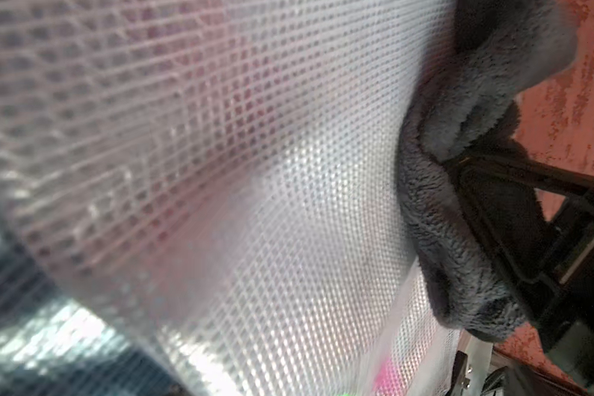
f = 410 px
fingertips to the dark grey fluffy cloth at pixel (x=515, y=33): 13.2 centimeters
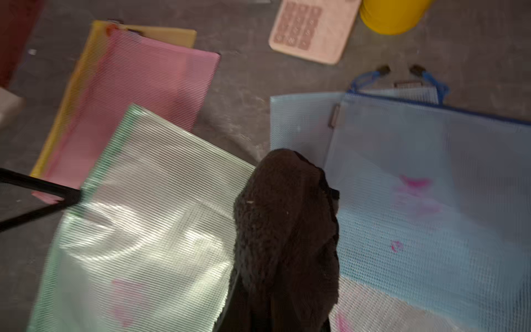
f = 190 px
fingertips to the dark fleecy cloth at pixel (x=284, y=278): 1.8 centimeters
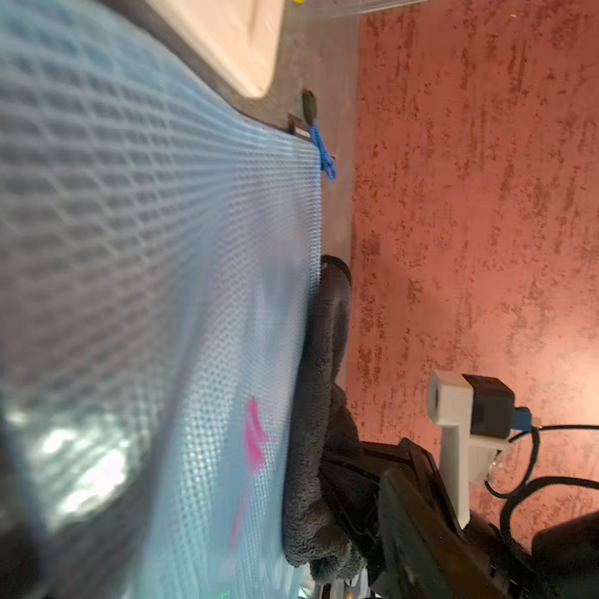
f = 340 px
fingertips to the grey cloth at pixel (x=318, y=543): 17.7 centimeters
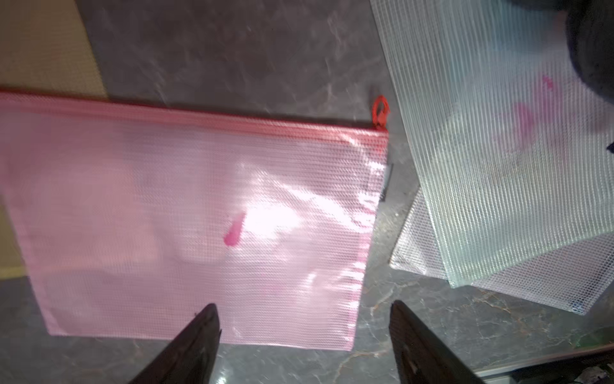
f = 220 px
fingertips to the pink stain at pixel (x=233, y=236): 13.5 centimeters
